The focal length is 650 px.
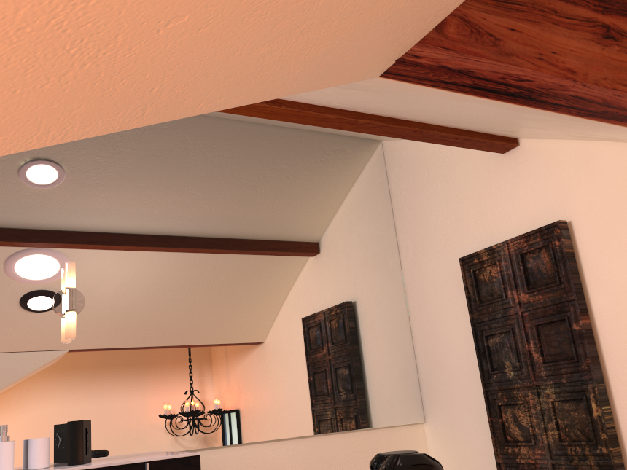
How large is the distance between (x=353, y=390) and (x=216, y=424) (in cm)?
75

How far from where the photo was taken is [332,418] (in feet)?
10.5

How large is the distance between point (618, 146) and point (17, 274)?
249 centimetres

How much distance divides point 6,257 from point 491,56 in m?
2.27

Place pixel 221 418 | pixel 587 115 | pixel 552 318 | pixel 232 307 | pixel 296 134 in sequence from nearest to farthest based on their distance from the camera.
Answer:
1. pixel 587 115
2. pixel 552 318
3. pixel 221 418
4. pixel 232 307
5. pixel 296 134

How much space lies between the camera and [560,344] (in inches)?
102

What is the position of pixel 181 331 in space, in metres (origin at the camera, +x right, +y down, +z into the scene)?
(-0.61, 0.45, 2.98)

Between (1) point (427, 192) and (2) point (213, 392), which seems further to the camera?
(1) point (427, 192)

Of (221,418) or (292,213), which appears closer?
(221,418)

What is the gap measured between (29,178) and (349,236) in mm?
1628

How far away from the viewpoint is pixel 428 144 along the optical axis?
11.7ft

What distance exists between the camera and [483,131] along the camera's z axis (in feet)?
9.19

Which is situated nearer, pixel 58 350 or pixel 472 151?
pixel 58 350

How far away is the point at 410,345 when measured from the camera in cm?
355

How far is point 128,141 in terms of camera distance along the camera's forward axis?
10.5 ft

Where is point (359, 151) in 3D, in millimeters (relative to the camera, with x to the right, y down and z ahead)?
(271, -496, 3846)

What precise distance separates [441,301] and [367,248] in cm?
53

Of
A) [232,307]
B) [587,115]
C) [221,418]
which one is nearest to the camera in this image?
[587,115]

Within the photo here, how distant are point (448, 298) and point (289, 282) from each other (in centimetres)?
82

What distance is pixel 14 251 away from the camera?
109 inches

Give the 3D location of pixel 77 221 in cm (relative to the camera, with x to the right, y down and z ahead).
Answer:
(-106, -6, 294)

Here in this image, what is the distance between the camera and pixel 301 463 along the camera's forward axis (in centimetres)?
308

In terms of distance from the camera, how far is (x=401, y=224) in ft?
12.2
